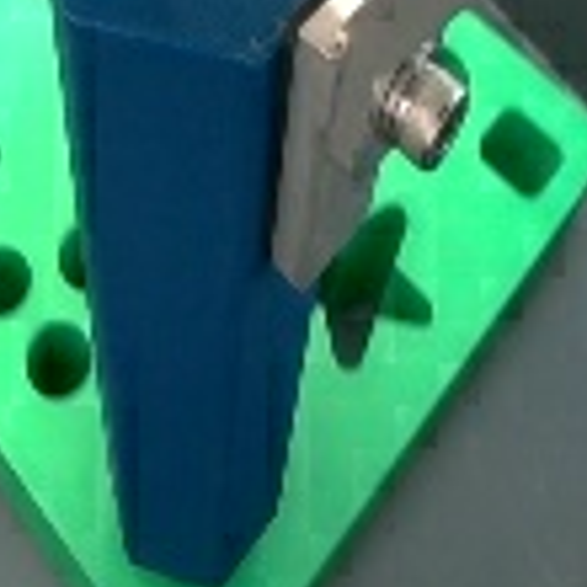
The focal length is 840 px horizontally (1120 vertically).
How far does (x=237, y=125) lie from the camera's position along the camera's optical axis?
11.6cm

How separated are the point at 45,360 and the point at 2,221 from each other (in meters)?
0.040

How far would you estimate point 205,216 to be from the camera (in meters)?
0.129

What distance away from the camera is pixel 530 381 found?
349mm

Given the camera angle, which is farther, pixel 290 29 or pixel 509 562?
pixel 509 562

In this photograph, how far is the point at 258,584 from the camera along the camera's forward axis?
0.248m

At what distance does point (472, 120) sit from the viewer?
1.092 ft

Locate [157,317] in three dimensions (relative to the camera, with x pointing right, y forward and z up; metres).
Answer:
(-0.025, 0.148, -0.003)

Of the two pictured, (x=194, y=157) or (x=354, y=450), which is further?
(x=354, y=450)

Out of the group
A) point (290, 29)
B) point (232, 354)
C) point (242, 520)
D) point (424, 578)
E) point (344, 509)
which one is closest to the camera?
point (290, 29)

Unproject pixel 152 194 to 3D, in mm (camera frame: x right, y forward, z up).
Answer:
(-22, 128, 12)

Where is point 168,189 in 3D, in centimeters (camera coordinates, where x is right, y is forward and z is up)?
(-1.9, 12.6, 1.2)

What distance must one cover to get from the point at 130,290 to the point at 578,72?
0.322 metres

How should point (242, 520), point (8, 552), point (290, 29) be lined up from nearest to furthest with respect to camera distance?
point (290, 29) < point (242, 520) < point (8, 552)

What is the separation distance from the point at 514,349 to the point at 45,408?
0.193 meters

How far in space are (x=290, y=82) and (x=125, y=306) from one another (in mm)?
49

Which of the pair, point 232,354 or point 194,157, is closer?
point 194,157

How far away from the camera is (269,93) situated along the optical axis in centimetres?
11.4

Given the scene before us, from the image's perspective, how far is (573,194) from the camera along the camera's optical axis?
0.324 m

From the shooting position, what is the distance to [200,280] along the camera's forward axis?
0.139 m

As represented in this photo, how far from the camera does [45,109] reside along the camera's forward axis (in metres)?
0.305

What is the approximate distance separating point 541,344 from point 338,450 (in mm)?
124
